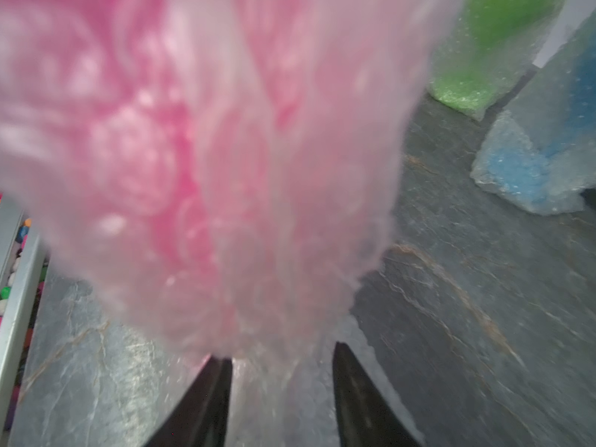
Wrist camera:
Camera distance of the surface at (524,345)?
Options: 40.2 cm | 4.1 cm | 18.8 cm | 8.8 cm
18.8 cm
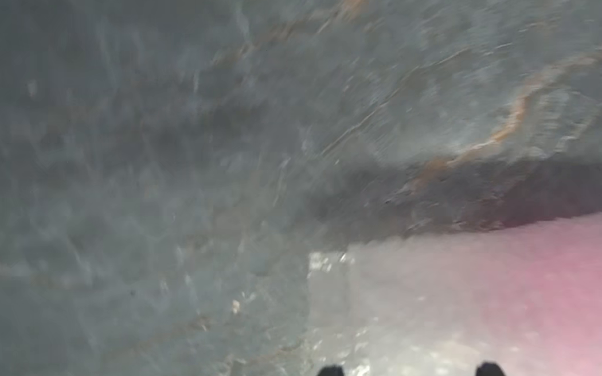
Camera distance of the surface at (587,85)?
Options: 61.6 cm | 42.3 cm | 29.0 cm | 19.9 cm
19.9 cm
